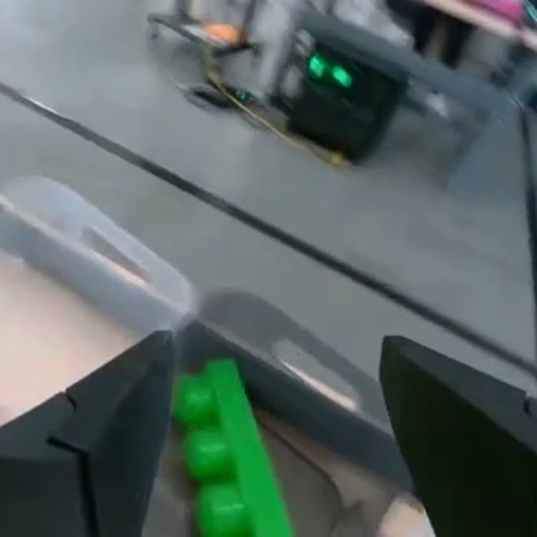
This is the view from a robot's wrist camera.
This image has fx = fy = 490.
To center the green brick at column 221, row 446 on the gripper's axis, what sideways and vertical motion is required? left 0.7 inches and down 4.9 inches
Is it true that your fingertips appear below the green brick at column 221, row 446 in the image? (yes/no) no
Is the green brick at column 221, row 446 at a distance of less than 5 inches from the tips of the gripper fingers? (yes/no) no
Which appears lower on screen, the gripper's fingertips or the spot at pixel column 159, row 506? the spot at pixel column 159, row 506
